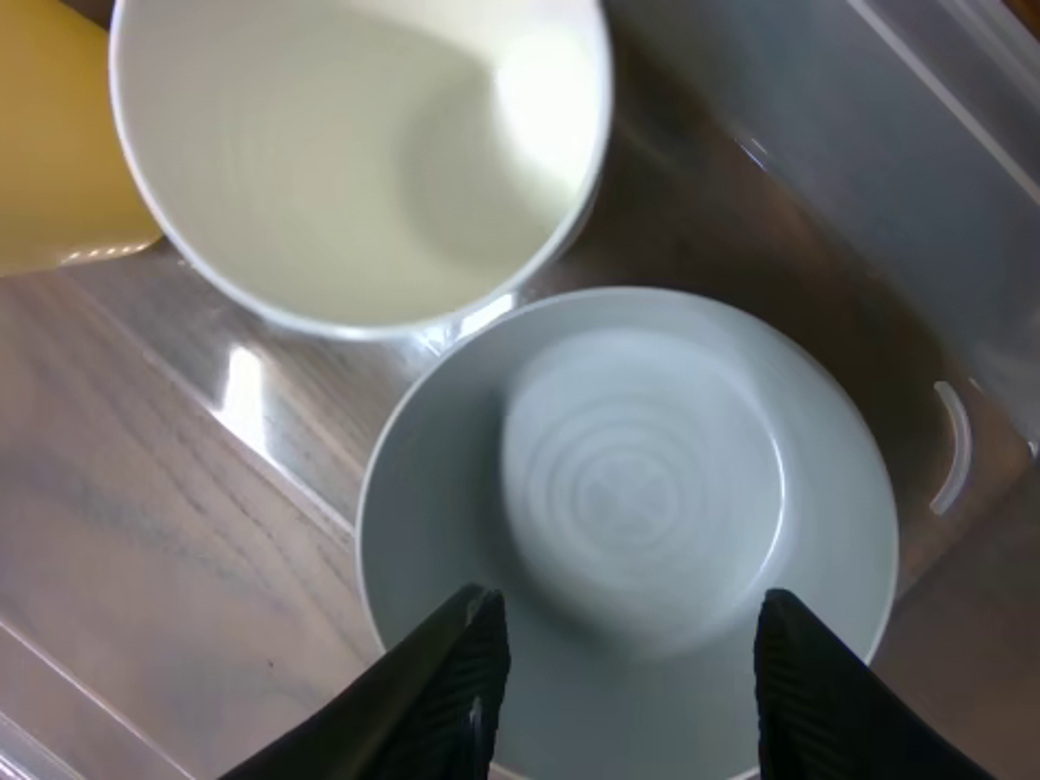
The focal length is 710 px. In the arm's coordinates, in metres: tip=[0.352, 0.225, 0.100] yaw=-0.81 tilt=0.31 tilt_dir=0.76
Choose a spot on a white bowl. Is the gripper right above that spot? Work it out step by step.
White bowl: at (625, 469)
Where the gripper would land: (623, 464)
Offset right in the image ≈ 0.000 m
Offset up in the image ≈ -0.001 m
Image right, in the arm's axes = (cos(yaw), sin(yaw)) = (cos(-0.81), sin(-0.81)) = (0.689, -0.724)
Image up, in the arm's axes = (-sin(yaw), cos(yaw)) = (0.724, 0.689)
Move = offset right × image right + offset up × image up = 0.000 × (0.689, -0.724) + (-0.001) × (0.724, 0.689) = (-0.001, -0.001) m
Target = tip + move = (0.352, 0.225) + (-0.001, -0.001) = (0.351, 0.224) m
Length of the move = √((-0.001)² + (-0.001)²) = 0.001 m
Lined up (within 0.02 m)? 0.001 < 0.02, so yes
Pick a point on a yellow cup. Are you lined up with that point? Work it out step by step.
Yellow cup: at (37, 204)
Where the gripper would land: (623, 464)
Offset right in the image ≈ -0.116 m
Offset up in the image ≈ 0.065 m
Image right, in the arm's axes = (cos(yaw), sin(yaw)) = (cos(-0.81), sin(-0.81)) = (0.689, -0.724)
Image up, in the arm's axes = (-sin(yaw), cos(yaw)) = (0.724, 0.689)
Move = offset right × image right + offset up × image up = -0.116 × (0.689, -0.724) + 0.065 × (0.724, 0.689) = (-0.033, 0.129) m
Target = tip + move = (0.352, 0.225) + (-0.033, 0.129) = (0.319, 0.354) m
Length of the move = √((-0.033)² + 0.129²) = 0.133 m
Lined up (within 0.02 m)? 0.133 ≥ 0.02, so no
